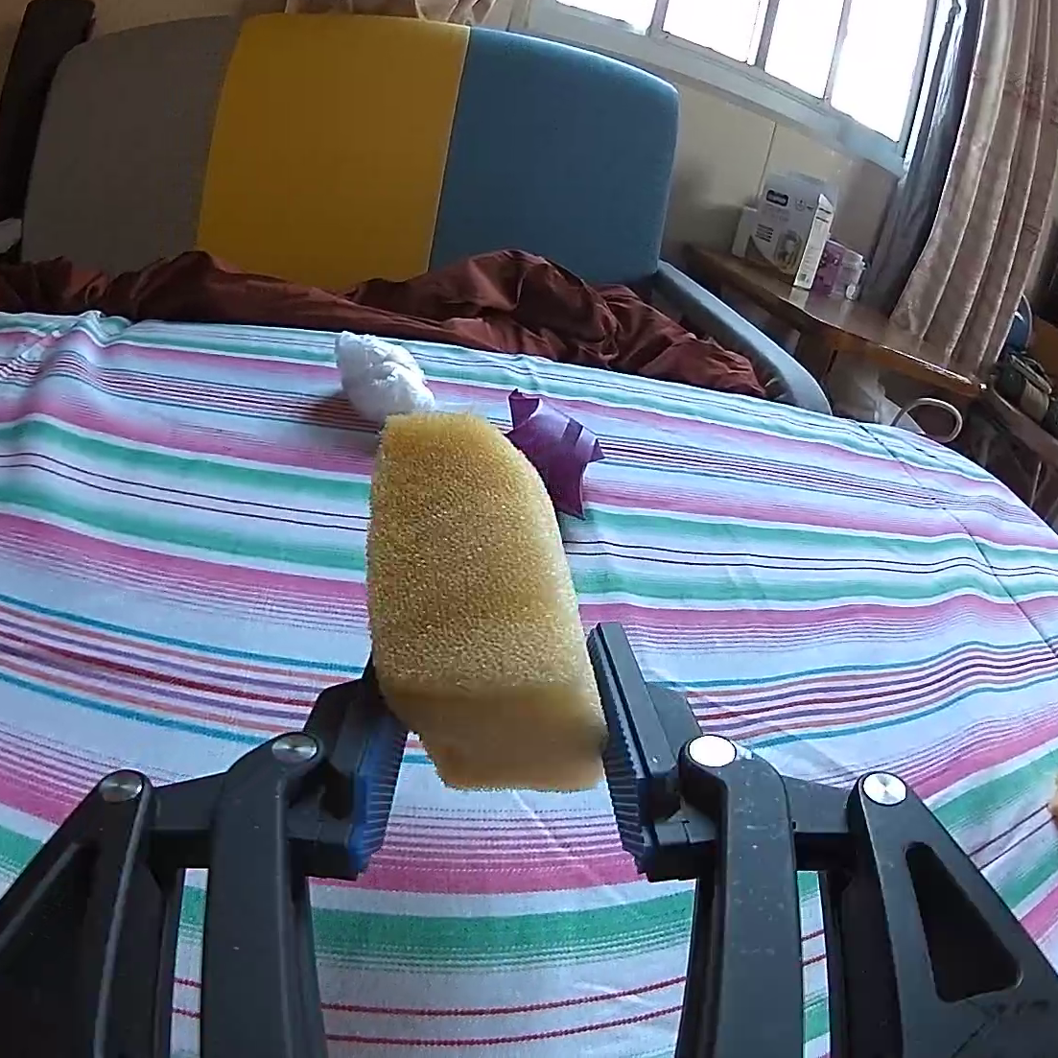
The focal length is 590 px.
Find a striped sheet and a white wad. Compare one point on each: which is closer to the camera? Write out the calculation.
Striped sheet: pixel (23, 560), depth ~ 16.5 cm
White wad: pixel (383, 378), depth ~ 29.2 cm
Compare the depths: 16.5 < 29.2
Answer: striped sheet
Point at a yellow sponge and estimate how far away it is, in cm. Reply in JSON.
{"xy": [469, 599], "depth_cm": 9.4}
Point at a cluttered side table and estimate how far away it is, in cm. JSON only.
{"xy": [838, 320], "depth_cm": 86.1}
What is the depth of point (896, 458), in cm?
44.3
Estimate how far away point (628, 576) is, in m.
0.244
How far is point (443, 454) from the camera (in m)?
0.116
